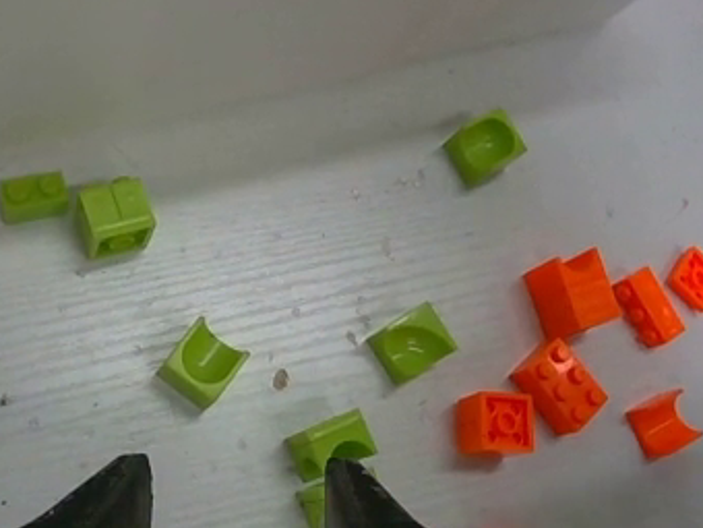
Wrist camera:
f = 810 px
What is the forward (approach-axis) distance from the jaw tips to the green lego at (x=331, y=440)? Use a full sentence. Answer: The forward offset of the green lego at (x=331, y=440) from the gripper's fingertips along the gripper's axis is 3.5 cm.
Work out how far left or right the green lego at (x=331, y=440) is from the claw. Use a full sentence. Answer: The lateral shift required before the jaws line up with the green lego at (x=331, y=440) is 1.9 cm to the right.
